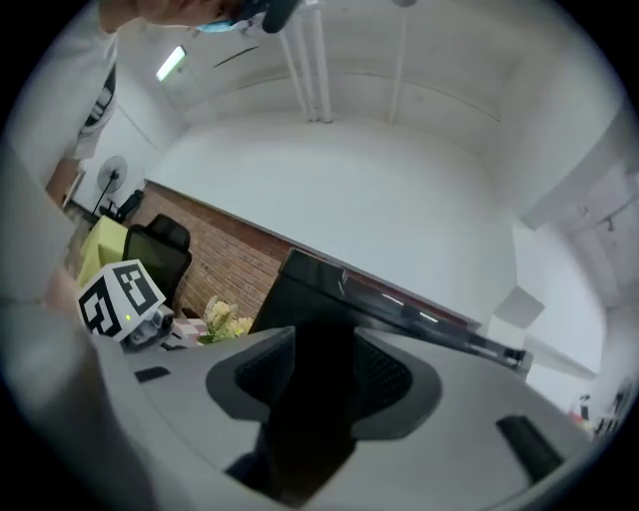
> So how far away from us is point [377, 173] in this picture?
40.0 in
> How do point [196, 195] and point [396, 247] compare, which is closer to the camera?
point [396, 247]
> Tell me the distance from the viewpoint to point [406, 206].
35.3 in
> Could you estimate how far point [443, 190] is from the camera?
36.0 in
